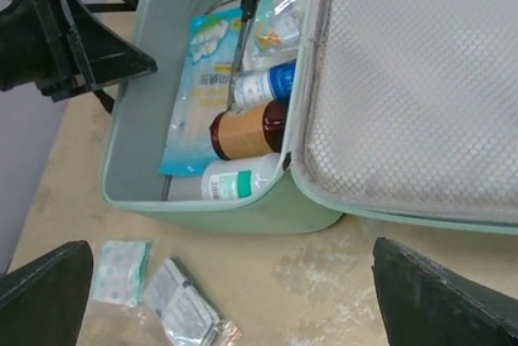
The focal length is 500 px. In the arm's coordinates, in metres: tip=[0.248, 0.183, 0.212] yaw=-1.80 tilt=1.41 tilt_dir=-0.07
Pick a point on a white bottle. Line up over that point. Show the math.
White bottle: pixel (233, 179)
Spot straight below the gripper: (479, 336)
Offset right in the image ≈ -0.133 m
Offset up in the image ≈ 0.124 m
Image right, in the arm's axes = (cos(yaw), sin(yaw)) = (cos(-1.80), sin(-1.80)) = (-0.227, -0.974)
Image up, in the arm's axes = (-sin(yaw), cos(yaw)) = (0.974, -0.227)
Move = offset right × image right + offset up × image up = -0.133 × (-0.227, -0.974) + 0.124 × (0.974, -0.227) = (0.151, 0.101) m
Target = tip + move = (0.248, 0.183) + (0.151, 0.101) = (0.399, 0.284) m
Length of the move = √(0.151² + 0.101²) = 0.182 m
Lined up before the move (within 0.02 m)? 0.182 ≥ 0.02, so no
